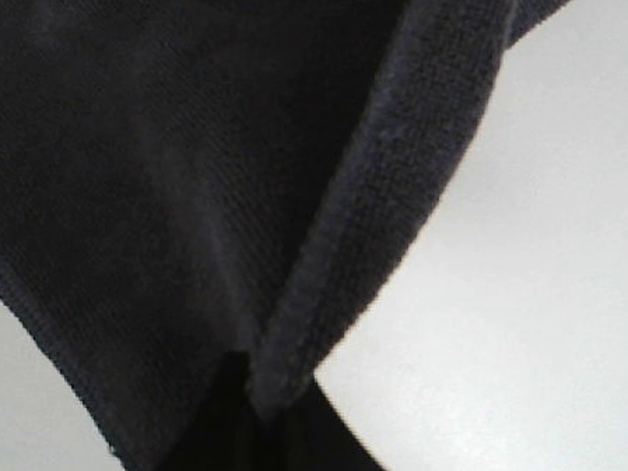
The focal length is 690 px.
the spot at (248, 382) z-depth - 10 cm
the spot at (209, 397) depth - 10 cm
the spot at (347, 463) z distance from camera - 8 cm
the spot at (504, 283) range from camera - 24 cm
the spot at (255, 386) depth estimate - 10 cm
